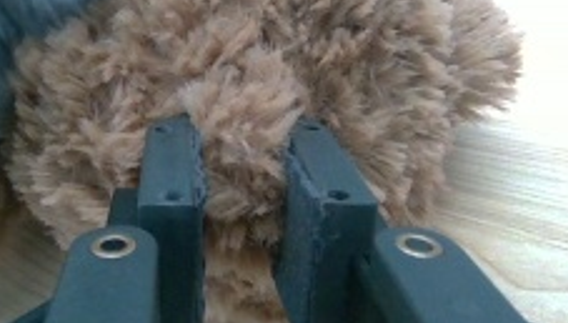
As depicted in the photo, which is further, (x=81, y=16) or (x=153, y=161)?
(x=81, y=16)

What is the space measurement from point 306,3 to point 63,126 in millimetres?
52

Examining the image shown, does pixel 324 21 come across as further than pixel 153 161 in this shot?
Yes

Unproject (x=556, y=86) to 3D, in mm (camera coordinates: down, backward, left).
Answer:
(-27, -208, -94)

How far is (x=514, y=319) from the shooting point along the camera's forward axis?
0.063 metres

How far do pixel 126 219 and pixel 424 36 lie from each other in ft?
0.244

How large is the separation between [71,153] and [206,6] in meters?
0.038

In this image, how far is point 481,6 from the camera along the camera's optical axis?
0.491 feet

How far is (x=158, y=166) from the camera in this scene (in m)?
0.080

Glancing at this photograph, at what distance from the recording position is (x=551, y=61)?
0.218 meters

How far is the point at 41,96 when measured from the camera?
0.122m

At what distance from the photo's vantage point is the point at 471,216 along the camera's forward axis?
0.177 m

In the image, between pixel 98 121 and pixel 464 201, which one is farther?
pixel 464 201

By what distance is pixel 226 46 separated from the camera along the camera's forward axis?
0.099 metres

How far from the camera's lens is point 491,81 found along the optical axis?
5.50 inches

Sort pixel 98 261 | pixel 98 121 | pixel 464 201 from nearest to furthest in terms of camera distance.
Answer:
pixel 98 261, pixel 98 121, pixel 464 201

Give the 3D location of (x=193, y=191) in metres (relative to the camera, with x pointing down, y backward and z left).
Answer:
(0.004, -0.075, 0.013)

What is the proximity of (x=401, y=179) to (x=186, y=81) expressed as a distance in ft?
0.174

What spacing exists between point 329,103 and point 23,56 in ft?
0.237

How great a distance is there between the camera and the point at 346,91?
110mm

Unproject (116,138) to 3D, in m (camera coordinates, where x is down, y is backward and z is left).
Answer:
(-0.004, -0.094, 0.030)

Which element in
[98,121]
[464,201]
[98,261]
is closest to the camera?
[98,261]

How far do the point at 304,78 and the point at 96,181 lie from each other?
44mm
